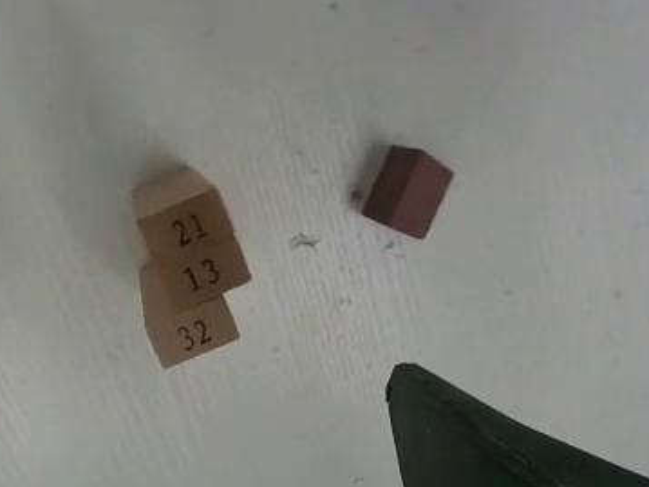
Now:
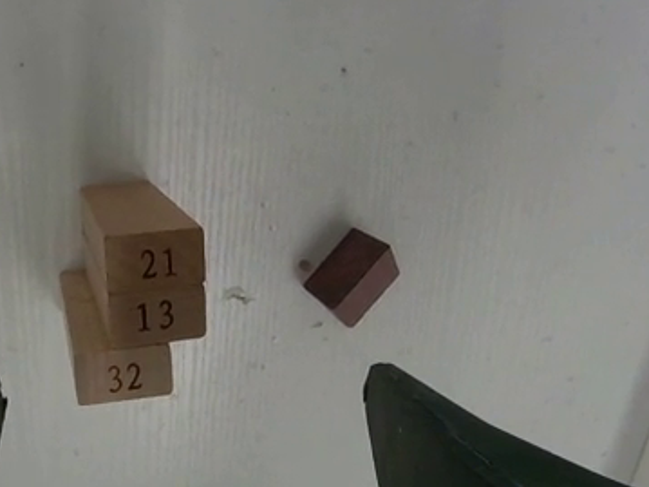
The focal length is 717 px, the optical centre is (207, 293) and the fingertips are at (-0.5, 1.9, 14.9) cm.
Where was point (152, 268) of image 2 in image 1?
[185, 235]
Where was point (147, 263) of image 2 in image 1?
[179, 232]
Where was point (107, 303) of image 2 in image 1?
[158, 276]
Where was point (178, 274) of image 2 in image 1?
[208, 233]
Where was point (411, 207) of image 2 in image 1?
[443, 108]
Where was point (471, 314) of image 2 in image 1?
[544, 189]
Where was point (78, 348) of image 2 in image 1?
[150, 321]
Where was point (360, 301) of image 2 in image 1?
[419, 211]
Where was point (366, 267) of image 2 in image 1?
[406, 177]
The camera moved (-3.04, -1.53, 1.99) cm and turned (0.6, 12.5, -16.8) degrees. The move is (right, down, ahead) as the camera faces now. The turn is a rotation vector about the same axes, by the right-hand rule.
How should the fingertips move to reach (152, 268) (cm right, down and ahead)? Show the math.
Match in image 1: (185, 235)
Lens distortion: small
With the camera's turn undone = (185, 235) rotated by (-0.6, -12.5, 16.8) degrees = (45, 214)
Disparity in x = 45 − 152 = -107 px
Pixels from centre = 45 − 207 = -162 px
Depth = (focal length × move right − pixels from centre × move ahead) / disparity = (717 × (-3.04) − (-162) × 1.99) / (-107) = (-2179.68 − (-322.38)) / (-107) = -1857.3 / (-107) = 17.4 cm
Right of the camera = (x − centre x) × depth / focal length = (152 − 207) × 17.4 / 717 = -1.3 cm
Down from the camera = (y − centre y) × depth / focal length = (268 − 293) × 17.4 / 717 = -0.6 cm
Offset = (right, down, depth) − fingertips = (-1.3, -0.6, 17.4) − (-0.5, 1.9, 14.9) = (-0.8, -2.5, 2.5) cm
Would closing now pinch that exact spot? no
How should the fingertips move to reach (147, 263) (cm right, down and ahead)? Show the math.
Match in image 1: (179, 232)
Lens distortion: small
With the camera's turn undone = (179, 232) rotated by (-0.6, -12.5, 16.8) degrees = (39, 209)
Disparity in x = 39 − 147 = -108 px
Pixels from centre = 39 − 207 = -168 px
Depth = (focal length × move right − pixels from centre × move ahead) / disparity = (717 × (-3.04) − (-168) × 1.99) / (-108) = (-2179.68 − (-334.32)) / (-108) = -1845.36 / (-108) = 17.1 cm
Right of the camera = (x − centre x) × depth / focal length = (147 − 207) × 17.1 / 717 = -1.4 cm
Down from the camera = (y − centre y) × depth / focal length = (263 − 293) × 17.1 / 717 = -0.7 cm
Offset = (right, down, depth) − fingertips = (-1.4, -0.7, 17.1) − (-0.5, 1.9, 14.9) = (-0.9, -2.6, 2.2) cm
Would closing now pinch that exact spot? no
